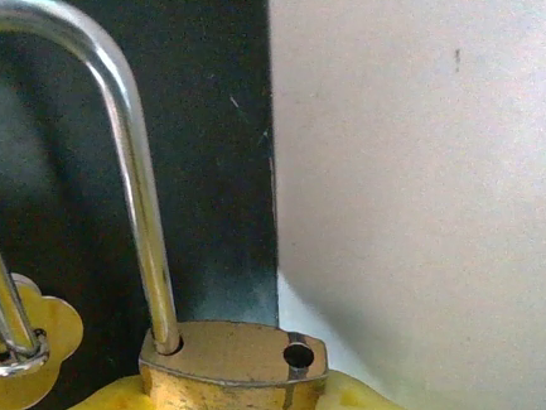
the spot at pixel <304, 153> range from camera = 9.7 centimeters
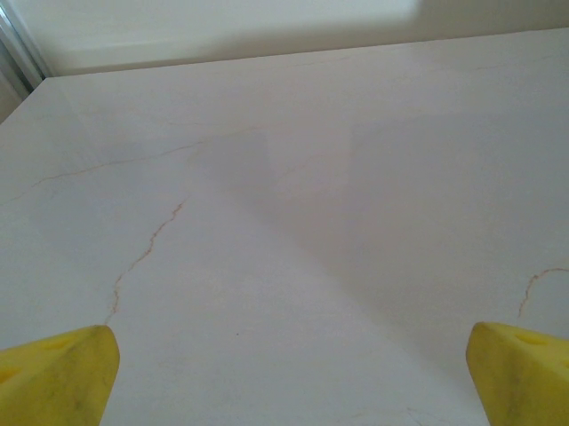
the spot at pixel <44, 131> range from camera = 33.4 centimeters
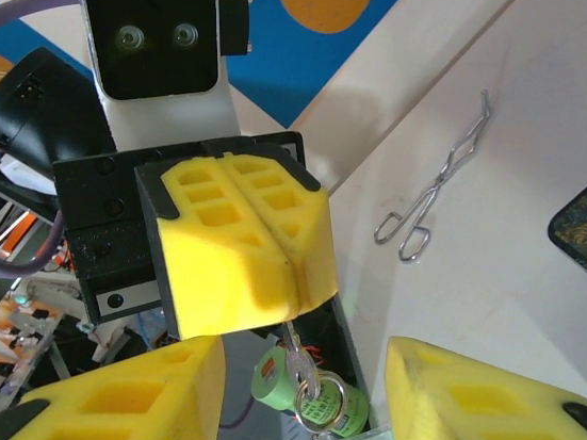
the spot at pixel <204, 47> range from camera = 14.8 centimeters
